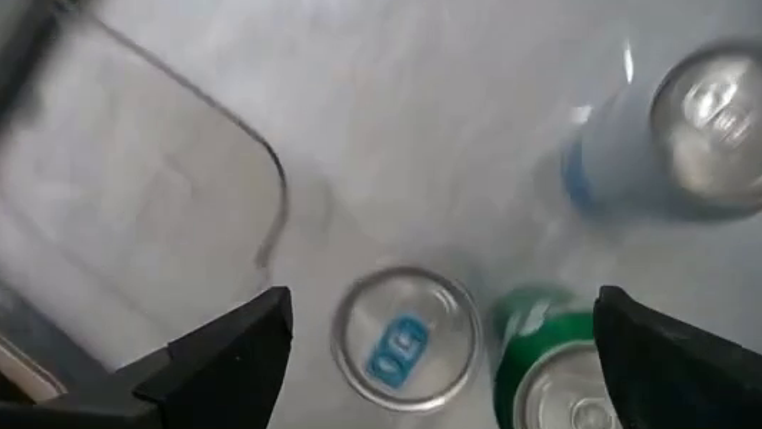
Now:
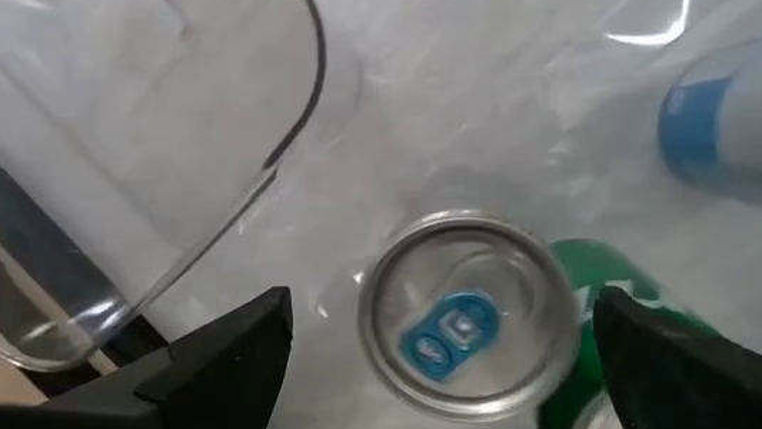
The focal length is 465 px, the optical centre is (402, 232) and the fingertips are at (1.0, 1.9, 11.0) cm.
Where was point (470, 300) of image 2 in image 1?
[405, 320]
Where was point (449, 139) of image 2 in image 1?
[405, 226]
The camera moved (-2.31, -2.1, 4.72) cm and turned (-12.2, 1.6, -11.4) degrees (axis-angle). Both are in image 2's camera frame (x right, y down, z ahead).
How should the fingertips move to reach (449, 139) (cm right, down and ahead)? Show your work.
Match in image 1: (405, 226)
Lens distortion: small
Without the rotation = (405, 226) rotated by (12.2, -1.6, 11.4) degrees = (403, 125)
Parallax in x = 403 - 449 = -46 px
Pixels from centre = 403 - 402 = 1 px
Depth = (focal length · move right - pixels from centre · move ahead) / parallax = (465 · (-2.31) - 1 · 4.72) / (-46) = (-1074.15 - 4.72) / (-46) = -1078.87 / (-46) = 23.5 cm
Right of the camera = (x - centre x) · depth / focal length = (449 - 402) · 23.5 / 465 = 2.4 cm
Down from the camera = (y - centre y) · depth / focal length = (139 - 232) · 23.5 / 465 = -4.7 cm
Offset = (right, down, depth) - fingertips = (2.4, -4.7, 23.5) - (1.0, 1.9, 11.0) = (1.4, -6.6, 12.5) cm
Is that point where the fingertips would close? no
